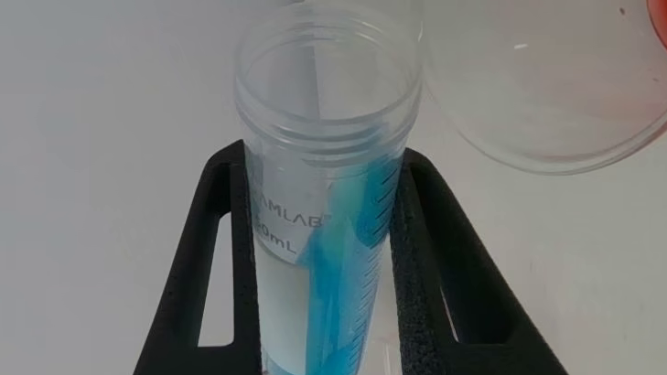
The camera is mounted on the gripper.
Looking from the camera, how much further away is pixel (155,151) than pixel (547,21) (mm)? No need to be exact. 95 millimeters
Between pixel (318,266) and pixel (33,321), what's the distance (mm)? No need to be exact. 279 millimeters
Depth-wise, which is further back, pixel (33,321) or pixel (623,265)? pixel (33,321)
